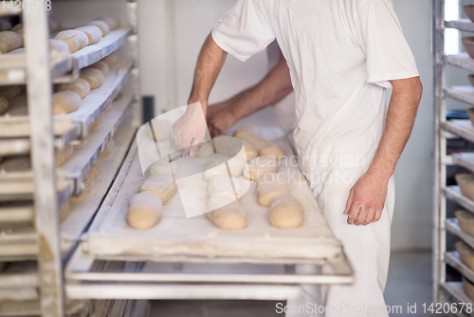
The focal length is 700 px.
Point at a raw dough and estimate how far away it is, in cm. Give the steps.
Pixel: (222, 168)
Edge pixels: (203, 174), (245, 163)
Apparent size = sqrt((245 - 203)**2 + (174 - 163)**2) = 43 px
Real size ~ 13.5 cm
Depth = focal length * real size / apparent size = 700 * 13.5 / 43 = 219.8 cm
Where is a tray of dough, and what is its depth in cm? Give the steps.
Pixel: (206, 233)
Edge pixels: (94, 221), (331, 231)
Apparent size = sqrt((331 - 94)**2 + (231 - 221)**2) = 237 px
Real size ~ 58.6 cm
Depth = focal length * real size / apparent size = 700 * 58.6 / 237 = 173.1 cm
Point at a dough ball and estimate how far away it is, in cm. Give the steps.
Pixel: (227, 214)
Edge pixels: (208, 202), (246, 225)
Apparent size = sqrt((246 - 208)**2 + (225 - 202)**2) = 44 px
Real size ~ 11.4 cm
Depth = focal length * real size / apparent size = 700 * 11.4 / 44 = 181.4 cm
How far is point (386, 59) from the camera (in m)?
1.946
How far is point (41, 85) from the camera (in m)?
1.580
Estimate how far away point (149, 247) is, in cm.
169.9
